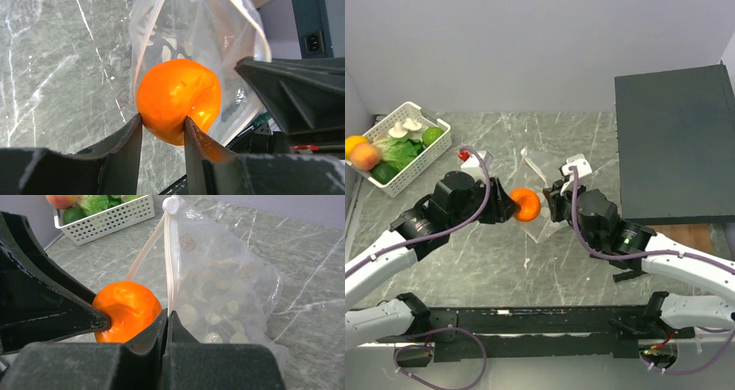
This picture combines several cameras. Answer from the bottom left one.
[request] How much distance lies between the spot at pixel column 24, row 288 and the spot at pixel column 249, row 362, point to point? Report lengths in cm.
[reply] They're about 15.9 cm apart.
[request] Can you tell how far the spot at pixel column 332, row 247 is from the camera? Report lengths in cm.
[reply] It's about 44.9 cm away.
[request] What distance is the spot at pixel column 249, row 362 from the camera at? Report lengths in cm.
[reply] 3.1 cm.
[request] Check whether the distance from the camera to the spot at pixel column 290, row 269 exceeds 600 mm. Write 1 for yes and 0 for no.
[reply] 0
